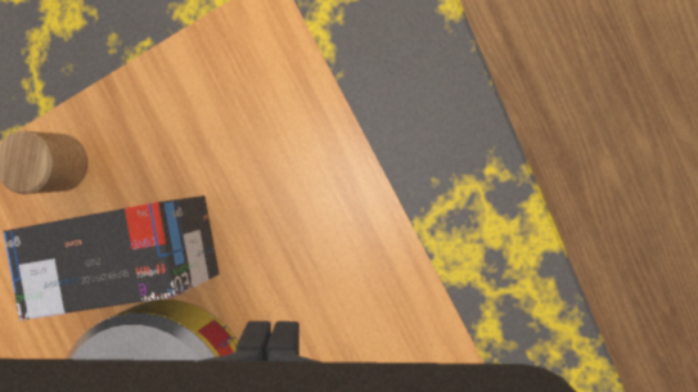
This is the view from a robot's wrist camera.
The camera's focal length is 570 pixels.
i need the depth for the cylinder at pixel <40, 162>
(Unit: cm) It's about 25.8cm away.
i need the depth for the spot at <18, 138>
(Unit: cm) It's about 25.9cm away.
i need the depth for the spot at <163, 346>
(Unit: cm) It's about 24.8cm away.
i need the depth for the box at pixel <111, 257>
(Unit: cm) It's about 23.5cm away.
i need the depth for the spot at <238, 316>
(Unit: cm) It's about 27.9cm away.
i need the depth for the spot at <25, 184>
(Unit: cm) It's about 26.0cm away.
Find out if the spot at <505, 305> is farther than 52cm from the camera Nope
Depth of the spot at <505, 262> from the viewer? (Unit: cm) Maybe 25.8cm.
